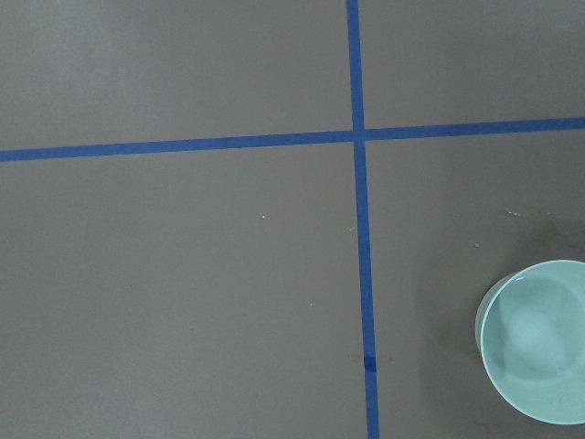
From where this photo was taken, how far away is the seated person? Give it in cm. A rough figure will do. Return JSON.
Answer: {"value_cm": null}
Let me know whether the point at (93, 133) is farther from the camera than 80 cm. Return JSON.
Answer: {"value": false}
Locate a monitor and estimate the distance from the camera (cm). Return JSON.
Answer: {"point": null, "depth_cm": null}
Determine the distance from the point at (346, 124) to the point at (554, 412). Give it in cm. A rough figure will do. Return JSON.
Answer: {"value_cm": 28}
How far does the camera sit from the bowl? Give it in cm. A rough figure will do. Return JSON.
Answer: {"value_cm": 36}
